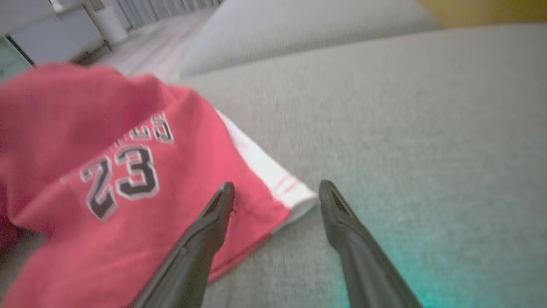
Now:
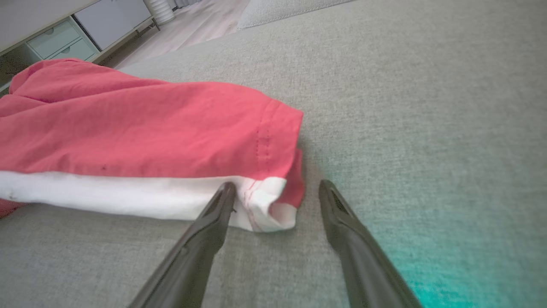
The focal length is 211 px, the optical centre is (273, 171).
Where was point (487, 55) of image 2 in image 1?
[417, 167]
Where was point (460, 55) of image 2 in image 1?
[388, 165]
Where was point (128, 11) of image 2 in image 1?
[75, 32]
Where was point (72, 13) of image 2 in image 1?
[7, 36]
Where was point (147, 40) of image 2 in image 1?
[97, 61]
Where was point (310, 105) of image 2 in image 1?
hidden
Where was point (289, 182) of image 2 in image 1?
moved
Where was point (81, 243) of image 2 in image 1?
out of view
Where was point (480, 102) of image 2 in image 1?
[408, 252]
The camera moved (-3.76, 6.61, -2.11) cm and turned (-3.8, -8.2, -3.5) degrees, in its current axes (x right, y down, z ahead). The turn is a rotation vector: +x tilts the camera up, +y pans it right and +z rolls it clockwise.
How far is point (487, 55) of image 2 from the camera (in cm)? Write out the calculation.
In image 1: (417, 167)
Lens distortion: too large to triangulate
Estimated depth ≈ 12.0 cm
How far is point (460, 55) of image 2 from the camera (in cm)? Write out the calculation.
In image 1: (388, 165)
Lens distortion: too large to triangulate
Estimated depth ≈ 12.6 cm
